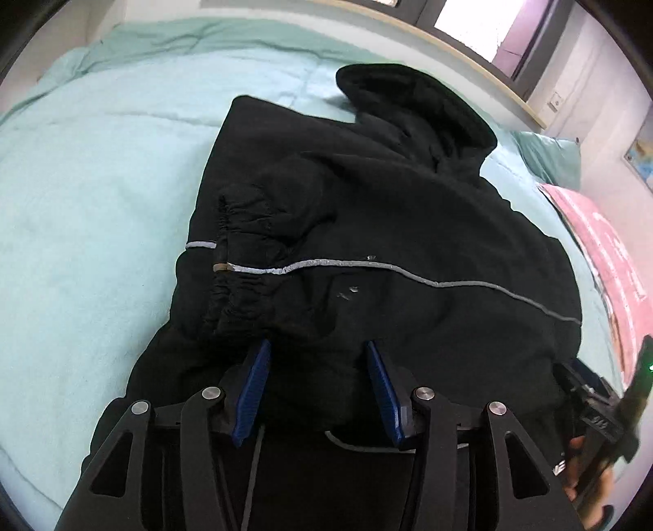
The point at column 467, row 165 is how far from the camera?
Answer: I'd estimate 26.8 cm.
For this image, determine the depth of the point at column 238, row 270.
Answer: Roughly 10.2 cm.
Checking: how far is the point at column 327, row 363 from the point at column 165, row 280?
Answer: The distance is about 8.7 cm.
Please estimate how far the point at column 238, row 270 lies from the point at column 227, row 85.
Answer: 31.3 cm or so.
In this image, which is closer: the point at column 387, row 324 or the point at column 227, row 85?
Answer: The point at column 387, row 324 is in front.
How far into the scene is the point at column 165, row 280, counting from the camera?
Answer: The depth is 10.6 cm.
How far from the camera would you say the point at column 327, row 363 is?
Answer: Approximately 10.4 cm.
